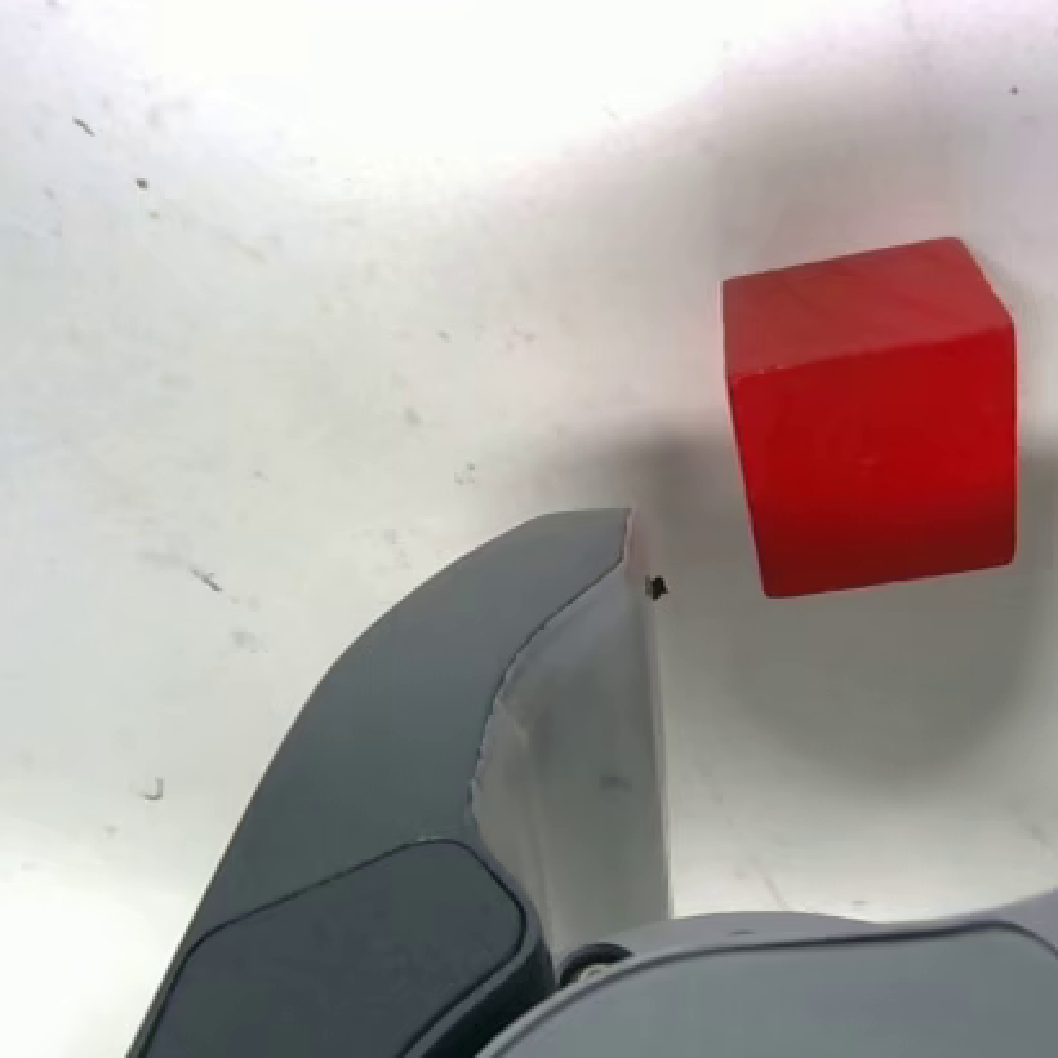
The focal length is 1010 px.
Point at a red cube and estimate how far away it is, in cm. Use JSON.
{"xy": [873, 409], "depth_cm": 14.0}
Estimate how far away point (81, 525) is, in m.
0.210
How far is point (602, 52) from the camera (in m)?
0.152
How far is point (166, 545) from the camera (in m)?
0.212
